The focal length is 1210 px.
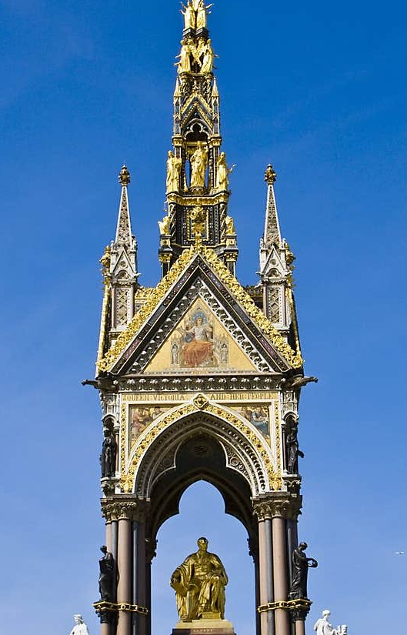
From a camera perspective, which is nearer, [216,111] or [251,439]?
[251,439]

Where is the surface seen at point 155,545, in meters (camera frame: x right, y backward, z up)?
(-1.43, -35.61, -6.72)

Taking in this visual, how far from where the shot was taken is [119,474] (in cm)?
3230

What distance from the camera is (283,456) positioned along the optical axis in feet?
106

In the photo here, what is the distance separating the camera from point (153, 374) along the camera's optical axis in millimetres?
33093

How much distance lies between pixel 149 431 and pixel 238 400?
2.57 m

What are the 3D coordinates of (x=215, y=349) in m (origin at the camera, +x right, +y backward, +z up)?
(0.32, -33.65, -0.88)

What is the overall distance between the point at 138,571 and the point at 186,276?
330 inches

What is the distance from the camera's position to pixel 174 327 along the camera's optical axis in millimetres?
33845

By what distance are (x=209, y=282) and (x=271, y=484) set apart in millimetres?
6101

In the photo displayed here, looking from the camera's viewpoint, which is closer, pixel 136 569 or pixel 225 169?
pixel 136 569

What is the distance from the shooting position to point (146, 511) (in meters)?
32.7

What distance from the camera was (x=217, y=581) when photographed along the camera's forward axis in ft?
110

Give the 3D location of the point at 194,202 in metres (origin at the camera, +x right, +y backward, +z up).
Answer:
(-0.29, -37.45, 3.55)

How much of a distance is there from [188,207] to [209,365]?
6.28 metres

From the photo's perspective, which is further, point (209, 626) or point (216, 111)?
point (216, 111)

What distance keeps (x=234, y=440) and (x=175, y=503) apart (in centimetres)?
465

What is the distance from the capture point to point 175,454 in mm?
33271

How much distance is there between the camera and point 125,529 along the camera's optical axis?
1251 inches

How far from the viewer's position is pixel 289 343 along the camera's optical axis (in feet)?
112

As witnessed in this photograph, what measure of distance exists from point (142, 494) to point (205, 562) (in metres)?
3.00
